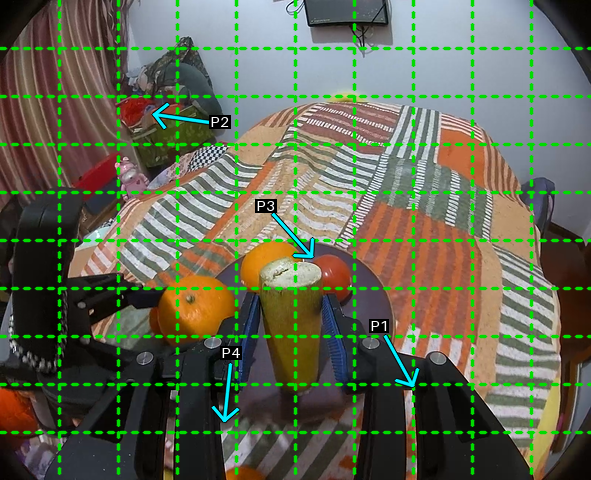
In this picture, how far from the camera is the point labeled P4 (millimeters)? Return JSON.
{"answer_mm": 147}
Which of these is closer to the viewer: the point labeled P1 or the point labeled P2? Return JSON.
{"answer": "point labeled P1"}
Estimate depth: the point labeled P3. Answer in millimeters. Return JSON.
{"answer_mm": 250}
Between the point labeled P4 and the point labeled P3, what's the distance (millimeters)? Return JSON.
{"answer_mm": 189}
